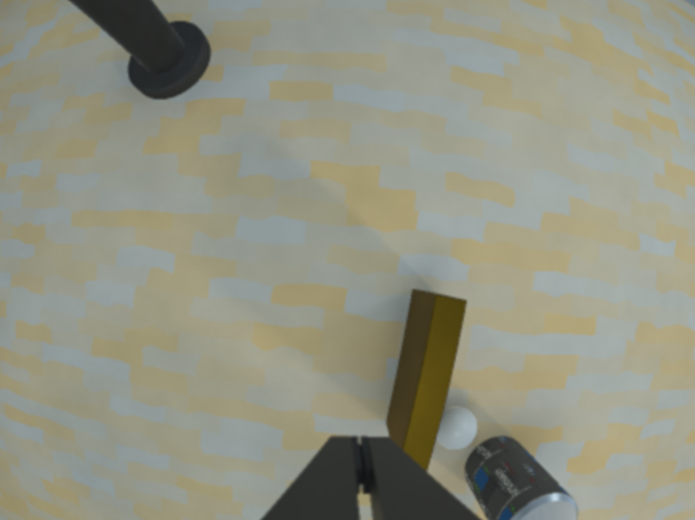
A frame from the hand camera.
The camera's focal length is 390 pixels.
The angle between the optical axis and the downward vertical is 2 degrees.
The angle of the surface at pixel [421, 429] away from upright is 90 degrees.
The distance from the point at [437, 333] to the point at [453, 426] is 0.11 m.
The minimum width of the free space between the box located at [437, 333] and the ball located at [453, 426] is 0.02 m.
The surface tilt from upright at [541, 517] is 90 degrees.
